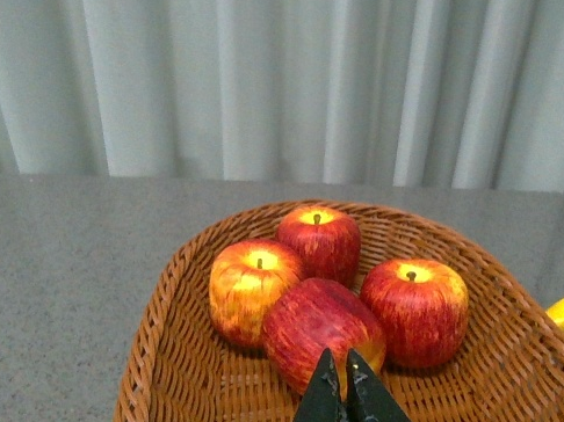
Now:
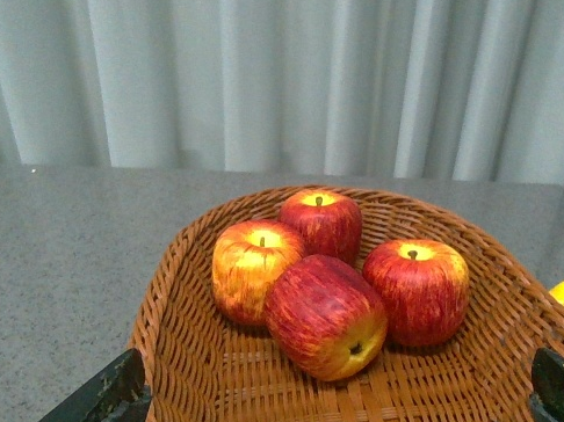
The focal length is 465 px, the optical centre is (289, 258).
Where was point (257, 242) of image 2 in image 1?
[254, 264]
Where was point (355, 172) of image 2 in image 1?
[354, 180]
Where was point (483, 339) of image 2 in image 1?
[482, 361]
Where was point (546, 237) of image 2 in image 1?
[546, 247]
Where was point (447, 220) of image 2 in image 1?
[446, 237]
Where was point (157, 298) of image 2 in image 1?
[153, 324]
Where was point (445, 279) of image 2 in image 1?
[443, 303]
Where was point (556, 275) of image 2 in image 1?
[556, 289]
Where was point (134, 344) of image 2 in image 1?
[129, 374]
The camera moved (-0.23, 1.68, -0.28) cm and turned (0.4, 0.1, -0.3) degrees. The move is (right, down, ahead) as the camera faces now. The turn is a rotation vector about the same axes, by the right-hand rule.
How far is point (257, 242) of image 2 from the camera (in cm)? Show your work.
Same point in image 1: (254, 264)
Lens distortion: small
With the camera's turn undone = (254, 264) rotated by (-0.4, -0.1, 0.3) degrees = (253, 267)
Parallax in y = 267 - 242 = 25 px
Pixels from centre = 267 - 258 = 9 px
Depth = (focal length · move down - pixels from centre · move ahead) / parallax = (465 · 1.68 - 9 · (-0.28)) / 25 = (781.2 - (-2.52)) / 25 = 783.72 / 25 = 31.3 cm
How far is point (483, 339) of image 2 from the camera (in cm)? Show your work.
Same point in image 1: (482, 361)
Lens distortion: small
With the camera's turn undone = (482, 361) rotated by (-0.4, -0.1, 0.3) degrees = (481, 365)
Parallax in y = 365 - 339 = 26 px
Pixels from centre = 365 - 258 = 107 px
Depth = (focal length · move down - pixels from centre · move ahead) / parallax = (465 · 1.68 - 107 · (-0.28)) / 26 = (781.2 - (-29.96)) / 26 = 811.16 / 26 = 31.2 cm
